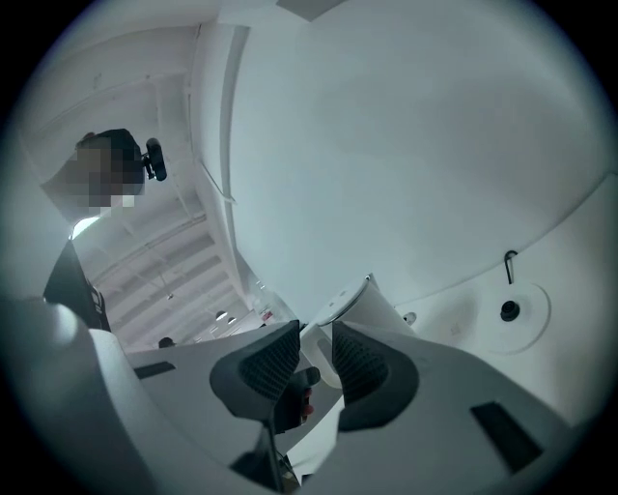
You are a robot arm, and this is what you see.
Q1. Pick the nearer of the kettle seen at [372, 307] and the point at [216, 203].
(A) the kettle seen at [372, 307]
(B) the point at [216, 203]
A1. (A)

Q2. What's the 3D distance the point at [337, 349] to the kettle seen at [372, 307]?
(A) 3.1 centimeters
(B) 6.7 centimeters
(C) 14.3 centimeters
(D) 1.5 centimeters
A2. (C)

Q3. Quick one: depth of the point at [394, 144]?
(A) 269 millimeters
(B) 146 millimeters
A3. (A)

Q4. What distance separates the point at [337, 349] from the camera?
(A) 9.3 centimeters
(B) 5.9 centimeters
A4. (A)

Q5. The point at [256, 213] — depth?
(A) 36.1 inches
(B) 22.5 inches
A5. (A)

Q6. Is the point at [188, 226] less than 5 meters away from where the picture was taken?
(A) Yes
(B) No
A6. (A)

